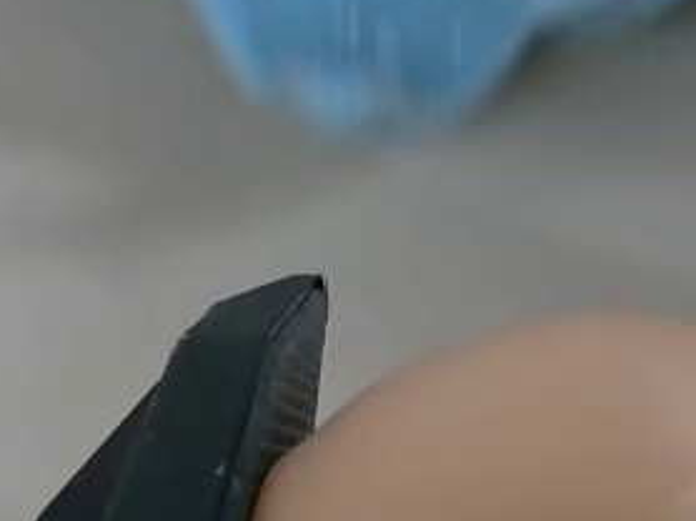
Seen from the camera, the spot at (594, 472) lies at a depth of 6.1 centimetres.
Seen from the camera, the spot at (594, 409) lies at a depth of 6.4 centimetres.
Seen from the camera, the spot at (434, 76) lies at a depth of 16.0 centimetres.
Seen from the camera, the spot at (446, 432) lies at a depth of 6.6 centimetres.
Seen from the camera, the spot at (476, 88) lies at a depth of 15.8 centimetres.
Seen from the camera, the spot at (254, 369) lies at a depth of 7.4 centimetres.
